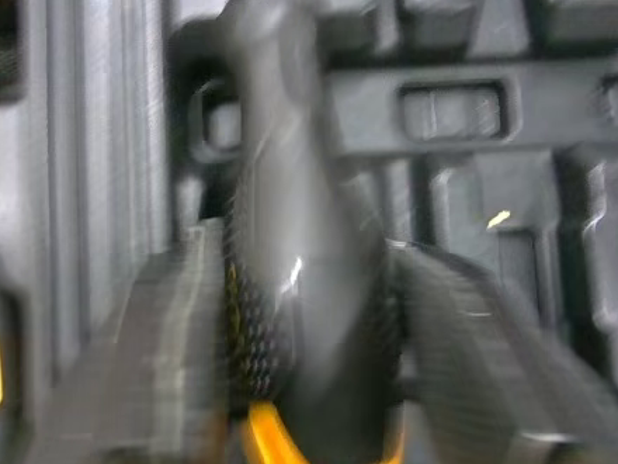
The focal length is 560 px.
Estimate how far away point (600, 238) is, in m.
0.103
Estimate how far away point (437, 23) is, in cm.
10.8
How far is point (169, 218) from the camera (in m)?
0.102
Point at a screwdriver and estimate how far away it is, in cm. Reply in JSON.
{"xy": [315, 353], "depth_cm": 7.3}
